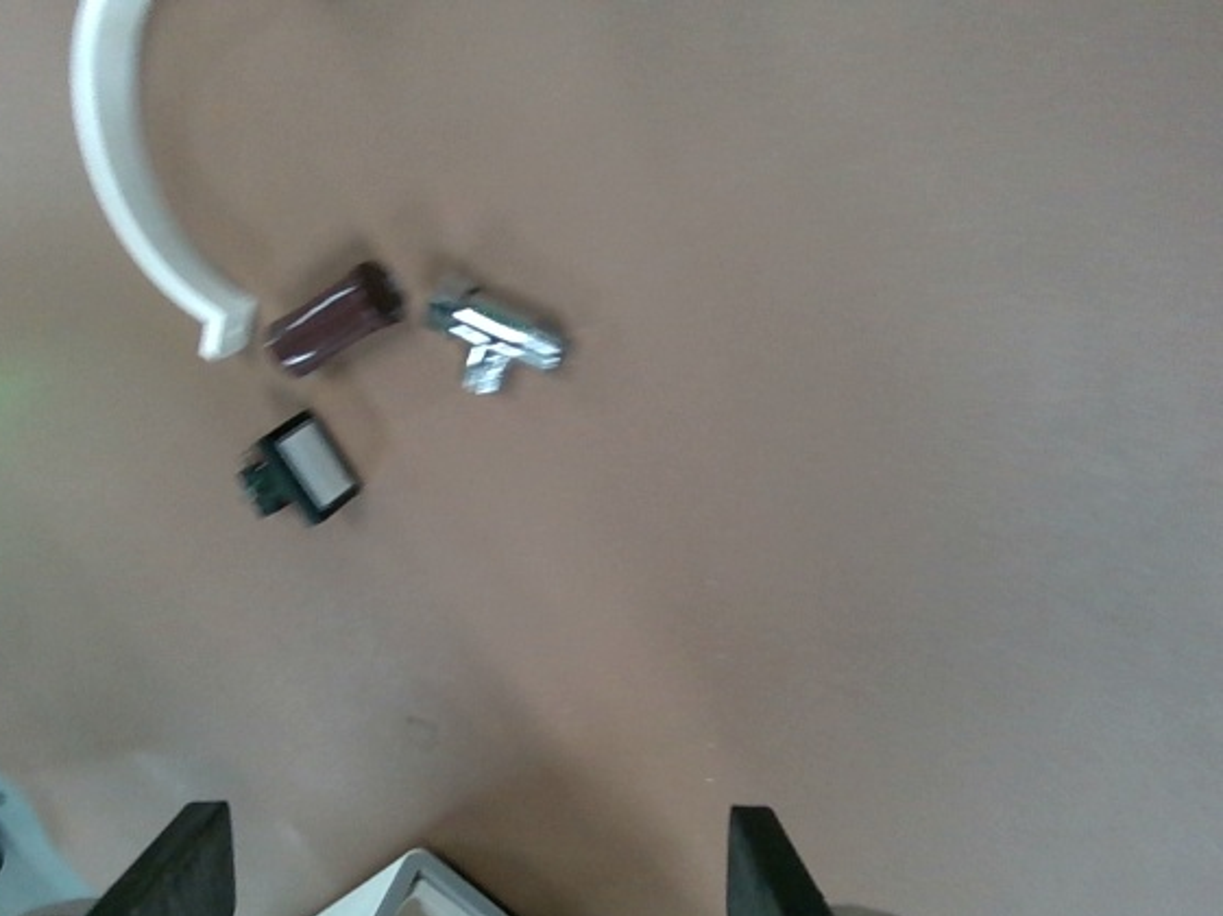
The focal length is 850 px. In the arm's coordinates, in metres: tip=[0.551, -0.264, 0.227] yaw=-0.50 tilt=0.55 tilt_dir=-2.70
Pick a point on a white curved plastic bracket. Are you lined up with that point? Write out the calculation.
White curved plastic bracket: pixel (105, 49)
Going straight down, the gripper lands at: (692, 416)
Gap right in the picture ≈ -0.252 m
Gap up in the picture ≈ 0.139 m
Picture right, in the arm's axes = (cos(yaw), sin(yaw)) = (cos(-0.50), sin(-0.50)) = (0.878, -0.479)
Picture up, in the arm's axes = (-sin(yaw), cos(yaw)) = (0.479, 0.878)
Move = gap right × picture right + gap up × picture up = -0.252 × (0.878, -0.479) + 0.139 × (0.479, 0.878) = (-0.155, 0.243) m
Target = tip + move = (0.551, -0.264) + (-0.155, 0.243) = (0.396, -0.021) m
Distance to move = √((-0.155)² + 0.243²) = 0.288 m
Lined up (within 0.02 m)? 0.288 ≥ 0.02, so no
